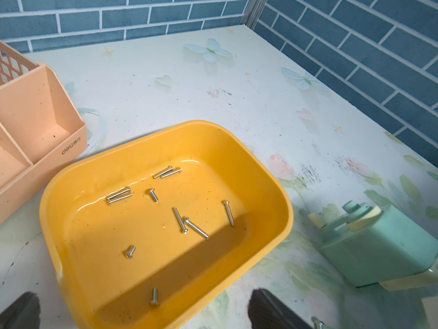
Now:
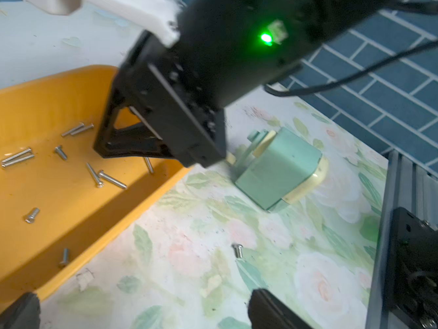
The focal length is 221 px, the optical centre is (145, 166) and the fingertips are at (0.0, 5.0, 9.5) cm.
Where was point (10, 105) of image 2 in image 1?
[124, 155]
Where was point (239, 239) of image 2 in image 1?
[321, 314]
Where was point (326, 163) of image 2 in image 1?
out of view
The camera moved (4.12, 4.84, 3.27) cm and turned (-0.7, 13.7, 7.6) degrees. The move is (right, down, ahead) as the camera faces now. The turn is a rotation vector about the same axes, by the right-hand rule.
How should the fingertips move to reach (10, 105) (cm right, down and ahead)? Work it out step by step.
Same point in image 1: (124, 155)
Lens distortion: small
Corrected for the turn = (124, 155) rotated by (0.7, -13.7, -7.6) degrees = (67, 158)
Parallax in x = 67 - 10 = 57 px
Pixels from centre = 67 - 145 = -78 px
Depth = (focal length × move right - pixels from centre × move ahead) / parallax = (221 × 4.12 - (-78) × 3.27) / 57 = (910.52 - (-255.06)) / 57 = 1165.58 / 57 = 20.4 cm
Right of the camera ≈ -12.4 cm
Down from the camera ≈ -5.3 cm
Offset = (right, down, depth) - fingertips = (-12.4, -5.3, 20.4) - (0.0, 5.0, 9.5) = (-12.4, -10.3, 10.9) cm
Between the fingers? no
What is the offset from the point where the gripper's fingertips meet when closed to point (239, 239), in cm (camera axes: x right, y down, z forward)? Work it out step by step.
Same point in image 1: (321, 314)
Lens distortion: small, but non-square pixels can throw off triangulation
Estimated depth ≈ 25.6 cm
Right of the camera ≈ 10.9 cm
Down from the camera ≈ 7.9 cm
Offset = (right, down, depth) - fingertips = (10.9, 7.9, 25.6) - (0.0, 5.0, 9.5) = (10.9, 2.9, 16.1) cm
Between the fingers? no
